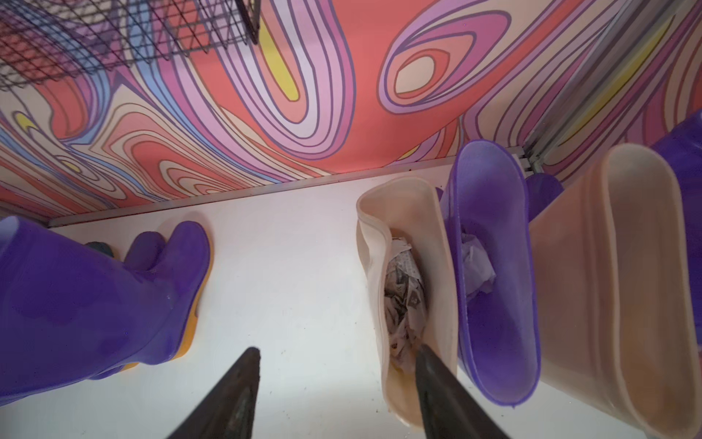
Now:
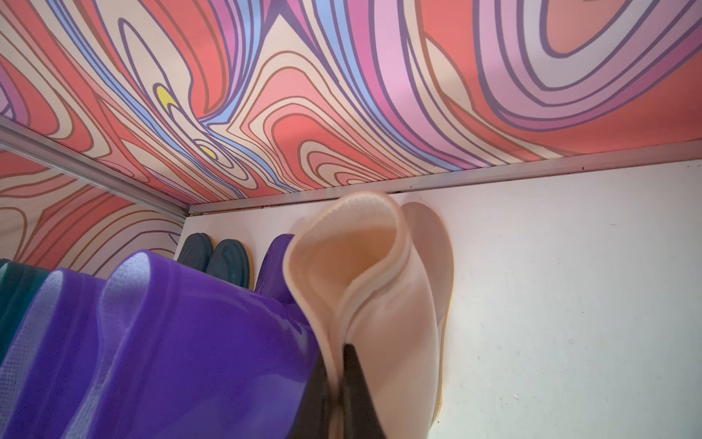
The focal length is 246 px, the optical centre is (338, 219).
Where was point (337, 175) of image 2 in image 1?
[196, 186]
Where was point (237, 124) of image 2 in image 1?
[98, 146]
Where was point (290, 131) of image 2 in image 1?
[147, 153]
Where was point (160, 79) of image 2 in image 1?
[20, 108]
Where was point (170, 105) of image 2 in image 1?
[30, 128]
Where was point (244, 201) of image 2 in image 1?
[114, 211]
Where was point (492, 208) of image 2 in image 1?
[291, 205]
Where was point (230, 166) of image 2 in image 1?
[96, 178]
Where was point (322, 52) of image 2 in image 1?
[158, 106]
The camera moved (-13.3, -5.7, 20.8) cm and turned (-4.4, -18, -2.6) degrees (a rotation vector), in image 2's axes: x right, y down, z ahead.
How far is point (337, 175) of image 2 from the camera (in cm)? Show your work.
In image 1: (196, 186)
Lens distortion: small
With the camera's turn undone = (196, 186) rotated by (4.4, 18, 2.6) degrees = (286, 167)
Parallax in x = 286 - 337 = -51 px
Pixels from centre = 286 - 338 = -52 px
Depth = (focal length × move right - pixels from centre × move ahead) / parallax = (246 × (-13.3) - (-52) × 20.8) / (-51) = (-3271.8 - (-1081.6)) / (-51) = -2190.2 / (-51) = 42.9 cm
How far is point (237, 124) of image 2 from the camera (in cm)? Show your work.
In image 1: (98, 146)
Lens distortion: small, but non-square pixels can throw off triangulation
Depth by eye ≈ 35.9 cm
